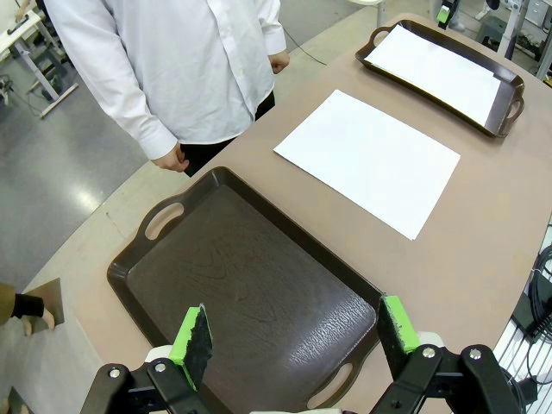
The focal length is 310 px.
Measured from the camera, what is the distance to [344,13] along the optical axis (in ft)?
7.383

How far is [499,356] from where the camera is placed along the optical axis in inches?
18.64

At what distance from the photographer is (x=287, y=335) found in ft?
1.381

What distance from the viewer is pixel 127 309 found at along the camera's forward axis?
44.0cm

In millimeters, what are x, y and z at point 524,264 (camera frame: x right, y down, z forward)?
(435, 93, 419)

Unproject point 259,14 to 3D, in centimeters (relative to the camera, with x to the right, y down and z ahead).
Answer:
(-3.8, -46.1, 63.4)

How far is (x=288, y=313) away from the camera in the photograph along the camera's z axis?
1.430 feet

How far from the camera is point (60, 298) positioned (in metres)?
1.334

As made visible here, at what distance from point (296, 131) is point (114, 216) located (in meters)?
1.319

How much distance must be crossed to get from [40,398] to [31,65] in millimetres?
2447

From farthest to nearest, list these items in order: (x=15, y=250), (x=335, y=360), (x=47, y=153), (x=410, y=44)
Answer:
(x=47, y=153) → (x=15, y=250) → (x=410, y=44) → (x=335, y=360)

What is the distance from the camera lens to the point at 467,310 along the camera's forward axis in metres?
0.405

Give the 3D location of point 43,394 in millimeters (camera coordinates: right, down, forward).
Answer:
(-1210, 958, 1100)

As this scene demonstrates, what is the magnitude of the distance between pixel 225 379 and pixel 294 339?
11.6cm

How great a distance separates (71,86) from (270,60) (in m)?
2.427

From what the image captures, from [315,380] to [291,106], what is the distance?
1.670 ft

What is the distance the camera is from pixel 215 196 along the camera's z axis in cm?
53.8

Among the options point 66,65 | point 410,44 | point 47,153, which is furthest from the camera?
point 66,65

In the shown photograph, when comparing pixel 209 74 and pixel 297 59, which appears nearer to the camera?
pixel 209 74

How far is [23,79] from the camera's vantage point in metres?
2.549

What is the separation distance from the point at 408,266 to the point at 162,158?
0.527 meters

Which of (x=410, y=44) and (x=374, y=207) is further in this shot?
(x=410, y=44)

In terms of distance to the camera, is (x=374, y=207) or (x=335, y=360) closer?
(x=335, y=360)
